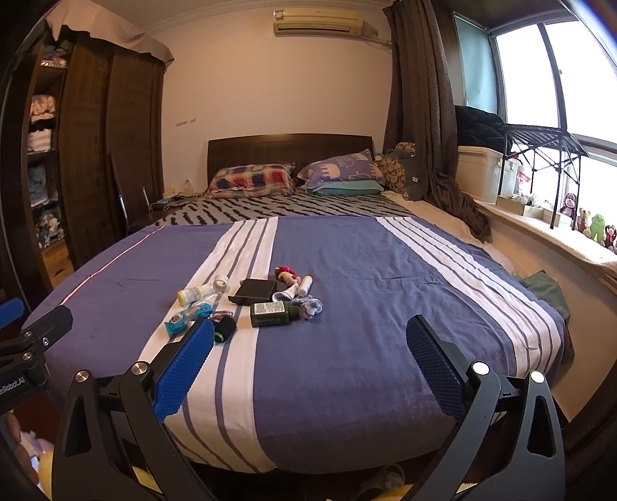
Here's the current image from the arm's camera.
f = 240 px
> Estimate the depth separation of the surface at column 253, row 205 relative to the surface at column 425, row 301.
By about 3.3 feet.
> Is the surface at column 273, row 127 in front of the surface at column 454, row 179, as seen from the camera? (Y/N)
N
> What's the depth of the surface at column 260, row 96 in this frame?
The surface at column 260, row 96 sits about 5.8 feet away.
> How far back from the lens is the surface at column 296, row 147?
Maybe 6.3 feet.
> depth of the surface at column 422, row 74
The camera is 3.7 feet from the surface at column 422, row 74.
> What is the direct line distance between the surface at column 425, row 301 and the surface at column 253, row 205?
Looks like 4.0 feet.
